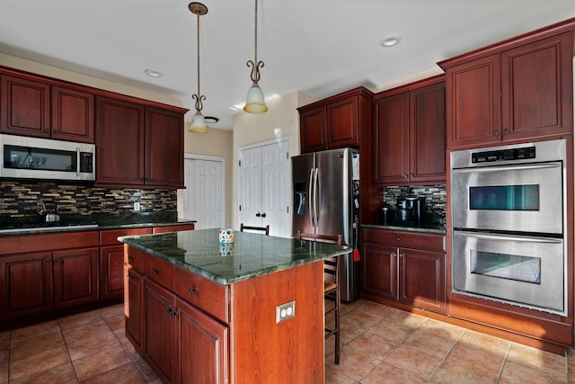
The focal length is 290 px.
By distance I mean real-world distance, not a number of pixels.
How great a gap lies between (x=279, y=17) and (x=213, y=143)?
3986 millimetres

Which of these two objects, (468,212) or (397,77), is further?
(397,77)

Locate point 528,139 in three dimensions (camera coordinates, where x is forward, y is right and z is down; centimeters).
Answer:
(224, 189, -41)

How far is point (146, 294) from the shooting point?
6.06ft

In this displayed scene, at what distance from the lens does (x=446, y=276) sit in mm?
2668

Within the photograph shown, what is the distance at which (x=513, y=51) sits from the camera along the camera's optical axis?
2.31 m

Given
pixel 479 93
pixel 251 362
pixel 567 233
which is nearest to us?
pixel 251 362

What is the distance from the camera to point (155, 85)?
12.6 ft

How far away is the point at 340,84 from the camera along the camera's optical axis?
12.5 feet

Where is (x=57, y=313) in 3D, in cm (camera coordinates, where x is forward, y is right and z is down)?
(280, -225, 119)

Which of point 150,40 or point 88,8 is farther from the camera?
point 150,40

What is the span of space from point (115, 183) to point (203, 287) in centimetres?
271

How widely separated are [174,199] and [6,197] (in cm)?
176

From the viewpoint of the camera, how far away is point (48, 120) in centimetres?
298

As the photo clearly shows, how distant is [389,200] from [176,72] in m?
3.05

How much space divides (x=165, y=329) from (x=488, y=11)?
10.8 feet

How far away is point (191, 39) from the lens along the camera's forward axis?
8.94 ft

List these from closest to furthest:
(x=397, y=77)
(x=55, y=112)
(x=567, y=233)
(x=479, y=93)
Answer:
(x=567, y=233)
(x=479, y=93)
(x=55, y=112)
(x=397, y=77)

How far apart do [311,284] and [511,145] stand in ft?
6.74

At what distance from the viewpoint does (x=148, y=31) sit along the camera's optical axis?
2.58 meters

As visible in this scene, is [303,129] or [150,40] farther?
[303,129]

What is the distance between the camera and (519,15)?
2.37 meters

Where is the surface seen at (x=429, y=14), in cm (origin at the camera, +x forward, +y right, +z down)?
(237, 117, -146)
